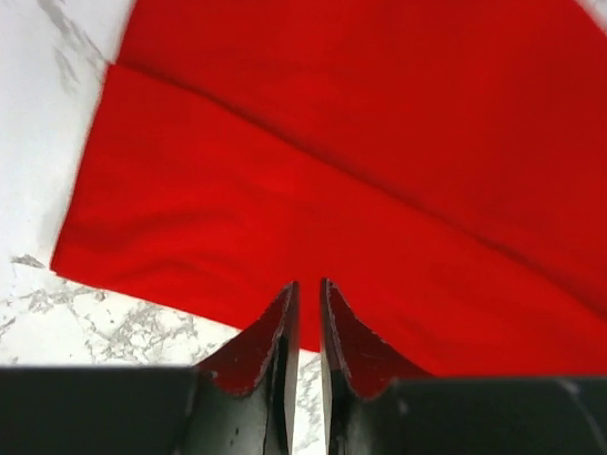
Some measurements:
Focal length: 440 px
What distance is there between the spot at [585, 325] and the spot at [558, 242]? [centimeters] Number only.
6.6
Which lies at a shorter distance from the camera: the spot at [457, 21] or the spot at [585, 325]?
spot at [457, 21]
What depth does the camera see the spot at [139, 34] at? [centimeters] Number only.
19.5
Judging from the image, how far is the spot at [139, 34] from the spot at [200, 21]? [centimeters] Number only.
2.8
